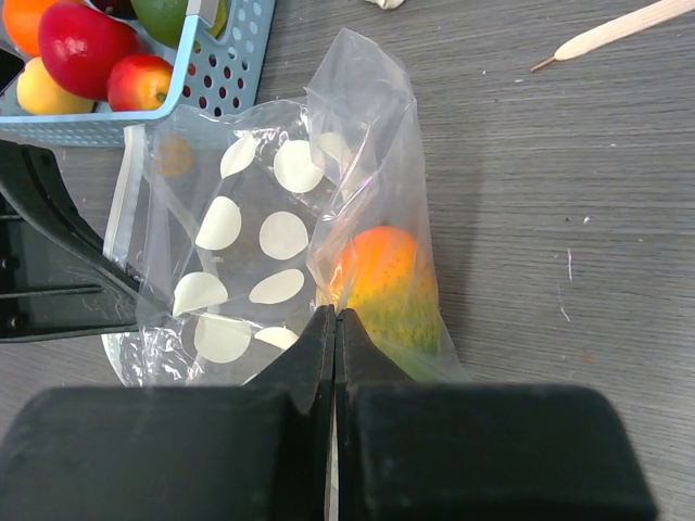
point x=54, y=111 distance from lens: 392mm.
farther from camera (point x=184, y=226 vs point x=314, y=29): Point x=314, y=29.
deeper object, point x=429, y=122 vs point x=620, y=409: Point x=429, y=122.
estimated depth of point x=419, y=53: 278mm.
estimated depth of point x=455, y=107: 263mm.
